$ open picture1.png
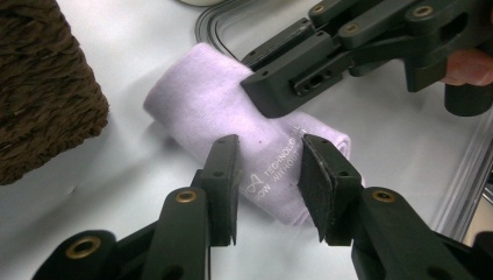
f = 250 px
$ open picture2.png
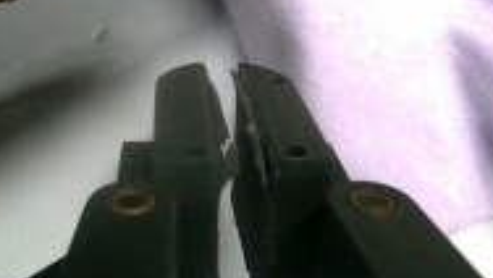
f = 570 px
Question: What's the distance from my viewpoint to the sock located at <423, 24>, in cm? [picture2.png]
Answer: Approximately 11.1 cm

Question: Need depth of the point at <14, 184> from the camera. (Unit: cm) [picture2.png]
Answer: Approximately 10.3 cm

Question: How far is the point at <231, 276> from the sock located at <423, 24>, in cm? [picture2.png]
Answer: Approximately 6.0 cm

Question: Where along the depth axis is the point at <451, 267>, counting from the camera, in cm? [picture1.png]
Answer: Approximately 4.5 cm

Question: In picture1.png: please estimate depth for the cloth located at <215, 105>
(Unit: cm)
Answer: Approximately 10.6 cm

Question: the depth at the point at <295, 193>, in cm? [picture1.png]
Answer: Approximately 9.6 cm

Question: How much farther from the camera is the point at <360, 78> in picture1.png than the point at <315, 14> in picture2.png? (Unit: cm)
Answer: 7.8 cm

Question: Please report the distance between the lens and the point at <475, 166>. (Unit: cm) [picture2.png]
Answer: Approximately 11.7 cm

